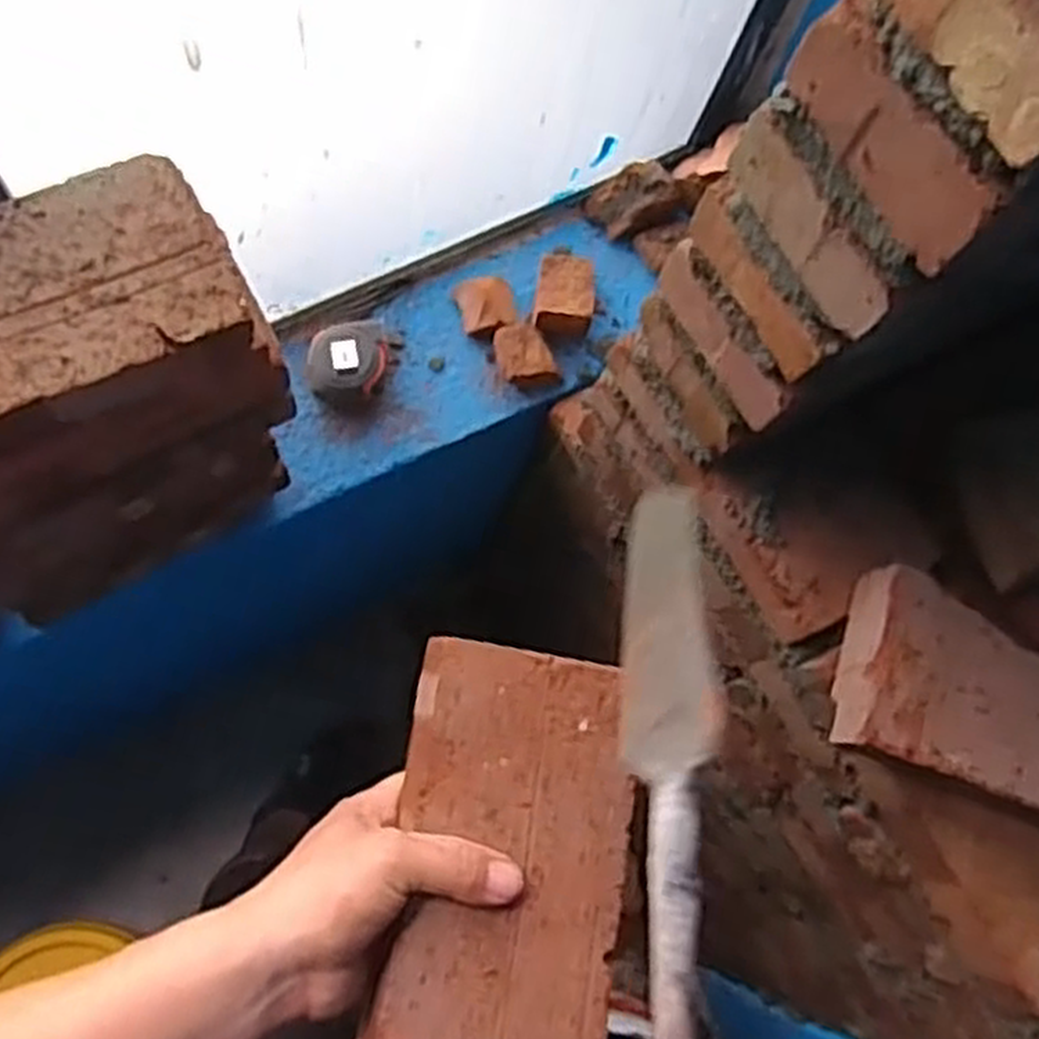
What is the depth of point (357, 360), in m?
0.83
